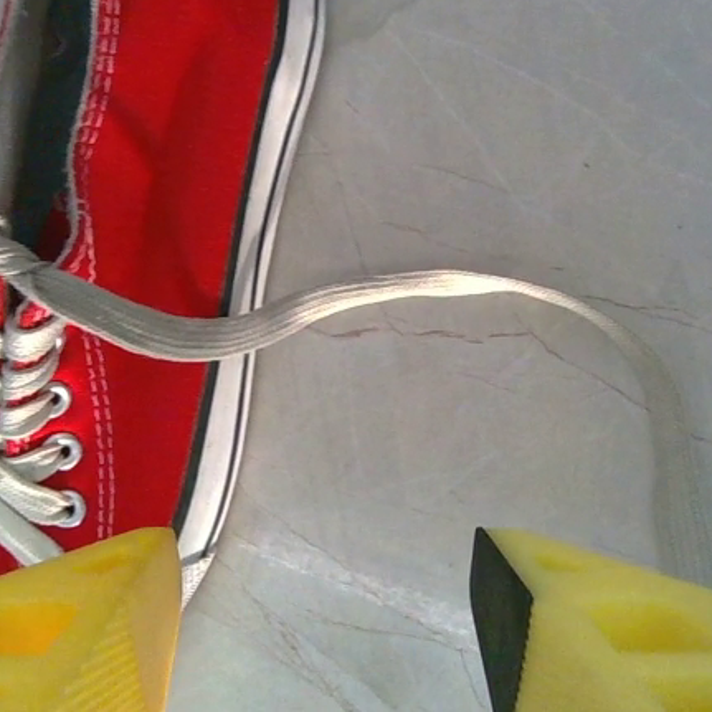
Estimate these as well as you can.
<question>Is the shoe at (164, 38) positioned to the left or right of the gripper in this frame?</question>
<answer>Left.</answer>
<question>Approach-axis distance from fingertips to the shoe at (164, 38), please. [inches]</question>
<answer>3.3 inches.</answer>
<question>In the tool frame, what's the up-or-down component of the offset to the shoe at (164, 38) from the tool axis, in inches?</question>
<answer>Up by 2.6 inches.</answer>
